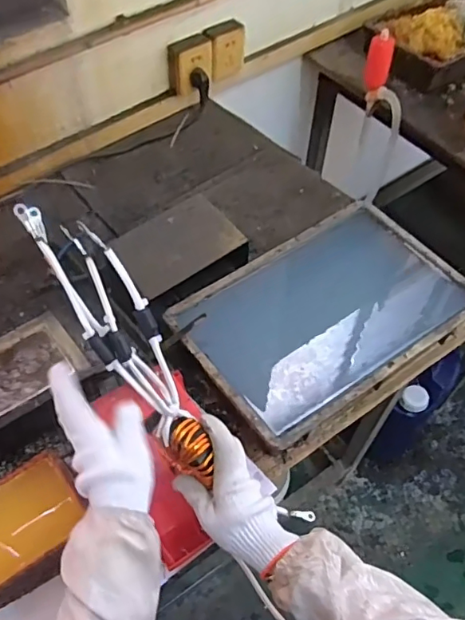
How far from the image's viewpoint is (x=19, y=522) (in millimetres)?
617

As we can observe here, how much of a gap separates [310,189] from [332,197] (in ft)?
0.159

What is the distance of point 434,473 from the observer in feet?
4.982

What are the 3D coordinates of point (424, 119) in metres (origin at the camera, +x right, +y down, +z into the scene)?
(0.436, -0.410, 1.310)

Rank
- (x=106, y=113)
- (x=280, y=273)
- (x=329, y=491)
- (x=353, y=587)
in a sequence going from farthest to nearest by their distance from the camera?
(x=329, y=491)
(x=106, y=113)
(x=280, y=273)
(x=353, y=587)

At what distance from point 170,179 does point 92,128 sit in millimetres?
196

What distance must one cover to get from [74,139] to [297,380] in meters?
0.737

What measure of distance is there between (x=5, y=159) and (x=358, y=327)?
76.7 cm

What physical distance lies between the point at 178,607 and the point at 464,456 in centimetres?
98.7

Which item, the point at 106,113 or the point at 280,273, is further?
the point at 106,113

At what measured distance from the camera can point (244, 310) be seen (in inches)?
33.22

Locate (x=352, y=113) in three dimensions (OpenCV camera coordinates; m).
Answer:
(0.309, -0.485, 1.494)

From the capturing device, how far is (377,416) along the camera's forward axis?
127.7 cm

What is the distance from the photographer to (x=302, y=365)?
76.3 cm

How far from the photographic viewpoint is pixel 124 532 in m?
0.390

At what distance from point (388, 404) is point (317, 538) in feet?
2.838

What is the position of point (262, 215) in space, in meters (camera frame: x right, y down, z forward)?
(0.058, -0.171, 1.078)

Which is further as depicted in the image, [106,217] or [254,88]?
[254,88]

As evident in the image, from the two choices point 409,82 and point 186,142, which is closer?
point 186,142

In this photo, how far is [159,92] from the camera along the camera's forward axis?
1.232 metres

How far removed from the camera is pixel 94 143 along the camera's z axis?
117.0cm

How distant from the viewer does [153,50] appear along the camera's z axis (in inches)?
46.34

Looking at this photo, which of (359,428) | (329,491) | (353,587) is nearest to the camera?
(353,587)
